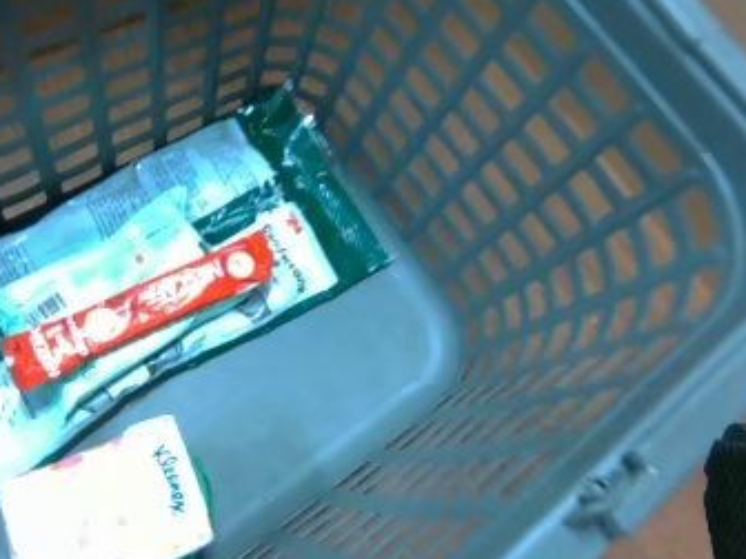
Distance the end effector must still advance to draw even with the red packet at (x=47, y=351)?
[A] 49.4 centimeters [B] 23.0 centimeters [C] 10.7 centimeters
B
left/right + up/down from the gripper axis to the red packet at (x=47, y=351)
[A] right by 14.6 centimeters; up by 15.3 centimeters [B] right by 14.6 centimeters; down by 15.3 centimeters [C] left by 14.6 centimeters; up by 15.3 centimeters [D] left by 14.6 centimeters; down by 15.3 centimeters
D
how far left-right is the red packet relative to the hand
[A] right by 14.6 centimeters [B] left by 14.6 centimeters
B
